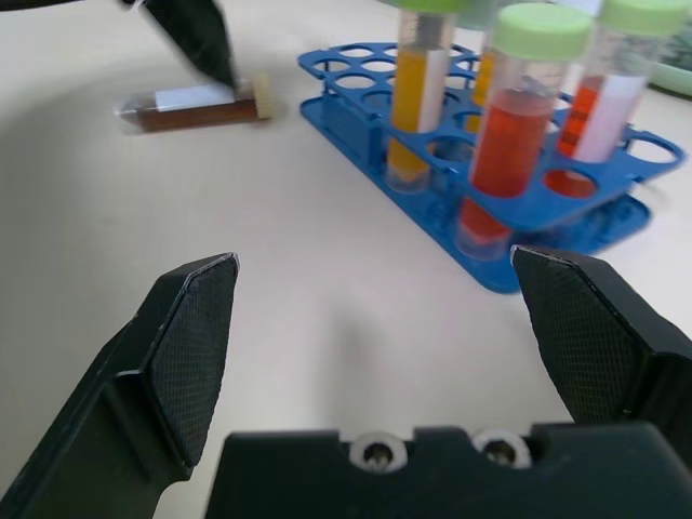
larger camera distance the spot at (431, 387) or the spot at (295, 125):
spot at (295, 125)
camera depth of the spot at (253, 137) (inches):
12
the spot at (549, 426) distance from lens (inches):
2
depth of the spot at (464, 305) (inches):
8
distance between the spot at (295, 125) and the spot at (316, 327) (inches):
8
